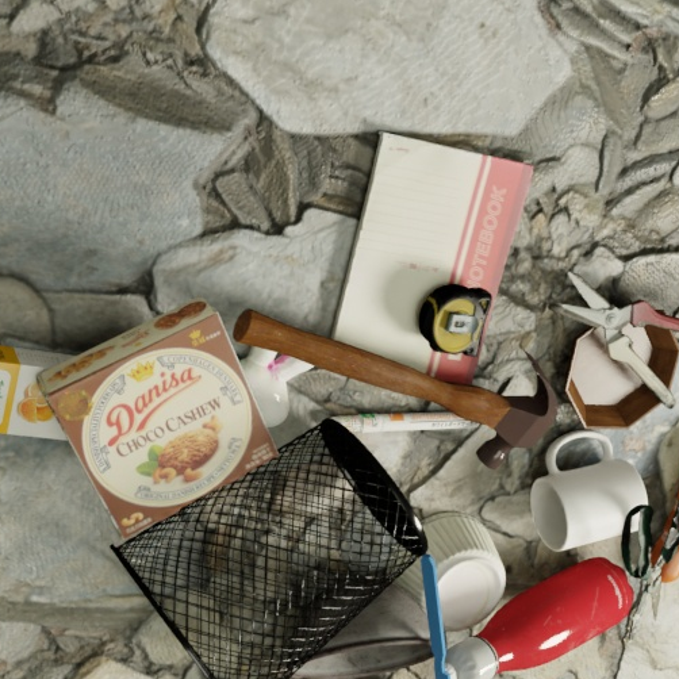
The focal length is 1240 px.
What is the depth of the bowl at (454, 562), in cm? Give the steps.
Opposite edges: (487, 528), (444, 626)
Actual size ≈ 10.4 cm
Size in pixels = √((487 − 444)² + (626 − 528)²) = 107 px
Depth = focal length × actual size / size in pixels = 1240 × 10.4 / 107 = 120.5 cm
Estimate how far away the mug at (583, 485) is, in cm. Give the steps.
Opposite edges: (578, 430), (578, 548)
Actual size ≈ 11.6 cm
Size in pixels = 548 − 430 = 118 px
Depth = focal length × actual size / size in pixels = 1240 × 11.6 / 118 = 121.9 cm
